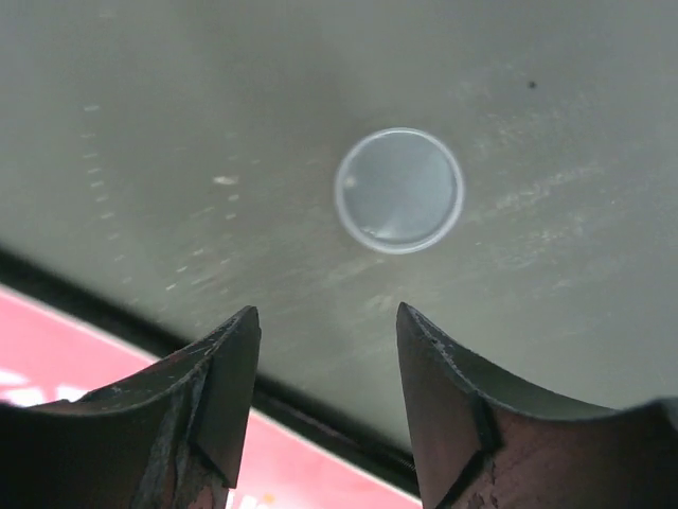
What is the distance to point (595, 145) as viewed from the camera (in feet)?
0.673

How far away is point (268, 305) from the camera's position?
0.858 feet

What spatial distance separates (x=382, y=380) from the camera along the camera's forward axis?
26.6 centimetres

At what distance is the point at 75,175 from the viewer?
0.828 ft

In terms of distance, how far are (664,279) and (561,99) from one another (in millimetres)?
112

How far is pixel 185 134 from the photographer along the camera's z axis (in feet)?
0.769

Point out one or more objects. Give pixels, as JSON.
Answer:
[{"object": "small clear round lid", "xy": [399, 191]}]

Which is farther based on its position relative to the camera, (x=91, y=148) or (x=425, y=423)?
(x=91, y=148)

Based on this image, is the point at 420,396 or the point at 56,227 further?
the point at 56,227

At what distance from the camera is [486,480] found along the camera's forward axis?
66 millimetres

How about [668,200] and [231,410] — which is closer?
[231,410]

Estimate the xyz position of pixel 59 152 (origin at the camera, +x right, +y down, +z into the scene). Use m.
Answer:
(-0.169, -0.064, 0.249)

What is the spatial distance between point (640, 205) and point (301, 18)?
197 millimetres

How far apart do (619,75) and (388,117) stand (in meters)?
0.110

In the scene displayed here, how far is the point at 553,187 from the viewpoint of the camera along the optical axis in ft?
0.702

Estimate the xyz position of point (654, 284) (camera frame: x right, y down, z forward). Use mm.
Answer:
(171, 14, 222)

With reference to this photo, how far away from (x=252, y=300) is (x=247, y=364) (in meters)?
0.138

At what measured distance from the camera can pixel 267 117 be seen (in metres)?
0.225
